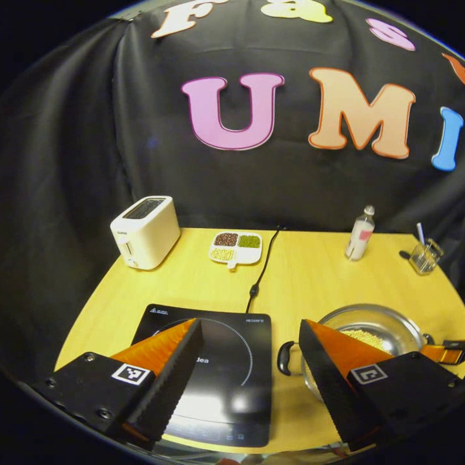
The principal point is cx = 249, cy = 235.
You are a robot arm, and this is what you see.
Could you estimate the x, y, z coordinates of the white toaster relative to the camera? I'd like them in cm, and the axes are x right, y down, z forward.
[-27.3, -3.2, 49.0]

